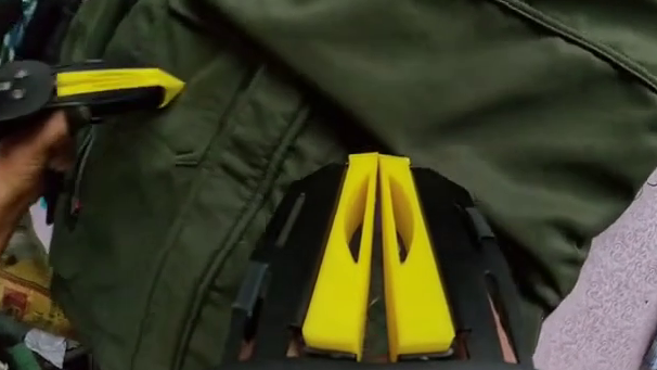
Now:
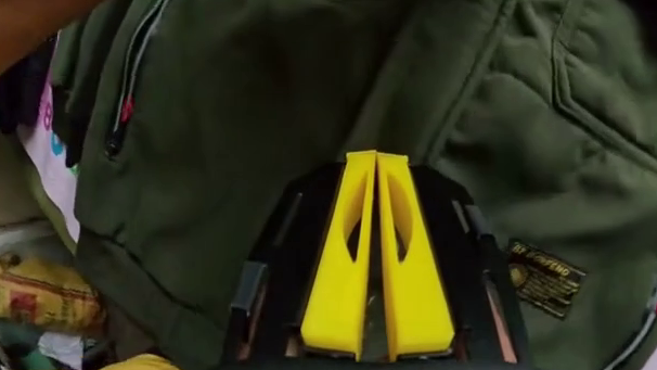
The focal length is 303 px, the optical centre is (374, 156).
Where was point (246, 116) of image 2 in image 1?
[130, 234]
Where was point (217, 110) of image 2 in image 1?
[117, 224]
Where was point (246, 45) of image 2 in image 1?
[128, 187]
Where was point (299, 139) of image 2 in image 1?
[152, 257]
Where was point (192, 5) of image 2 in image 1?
[104, 146]
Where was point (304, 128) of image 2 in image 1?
[154, 251]
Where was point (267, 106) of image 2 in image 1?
[138, 231]
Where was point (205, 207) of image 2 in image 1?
[115, 281]
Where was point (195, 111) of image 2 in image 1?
[108, 220]
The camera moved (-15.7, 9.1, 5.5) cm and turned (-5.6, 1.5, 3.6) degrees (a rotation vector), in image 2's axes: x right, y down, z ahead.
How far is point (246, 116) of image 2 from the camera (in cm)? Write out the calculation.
Same point in image 1: (130, 234)
Lens distortion: too large to triangulate
Depth by eye ~ 17.5 cm
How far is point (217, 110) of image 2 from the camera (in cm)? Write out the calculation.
Same point in image 1: (117, 224)
Lens distortion: too large to triangulate
Depth by eye ~ 17.8 cm
